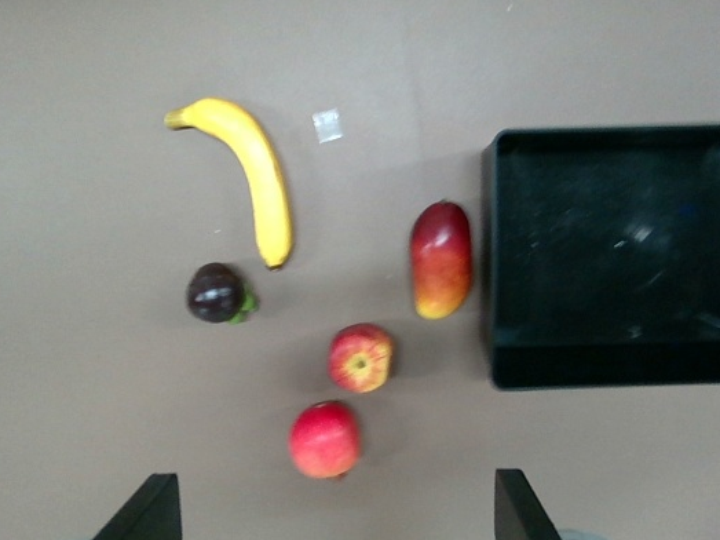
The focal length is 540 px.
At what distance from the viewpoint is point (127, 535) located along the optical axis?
0.387ft

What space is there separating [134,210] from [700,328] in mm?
637

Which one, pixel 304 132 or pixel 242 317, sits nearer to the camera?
pixel 304 132

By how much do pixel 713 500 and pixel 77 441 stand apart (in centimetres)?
76.5

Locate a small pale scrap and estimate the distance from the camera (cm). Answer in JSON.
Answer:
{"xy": [329, 124], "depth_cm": 55.7}

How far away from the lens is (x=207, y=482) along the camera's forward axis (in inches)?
25.08

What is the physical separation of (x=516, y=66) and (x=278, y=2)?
24.8 centimetres

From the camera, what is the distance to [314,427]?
562 mm

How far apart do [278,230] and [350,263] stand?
0.09 m

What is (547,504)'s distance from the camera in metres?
0.63

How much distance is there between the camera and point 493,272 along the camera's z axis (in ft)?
1.60

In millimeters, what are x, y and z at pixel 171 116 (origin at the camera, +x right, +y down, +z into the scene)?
(-192, -156, 551)

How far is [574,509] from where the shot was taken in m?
0.63

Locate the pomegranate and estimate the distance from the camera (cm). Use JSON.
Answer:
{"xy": [326, 441], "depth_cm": 55.7}

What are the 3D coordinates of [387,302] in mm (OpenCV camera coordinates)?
(31, 36, 590)

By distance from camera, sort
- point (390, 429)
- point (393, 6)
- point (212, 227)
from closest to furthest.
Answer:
1. point (393, 6)
2. point (212, 227)
3. point (390, 429)

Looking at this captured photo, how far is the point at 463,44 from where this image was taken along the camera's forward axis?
0.54 meters

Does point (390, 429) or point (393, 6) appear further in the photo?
point (390, 429)

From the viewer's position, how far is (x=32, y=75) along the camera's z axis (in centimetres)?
55.6
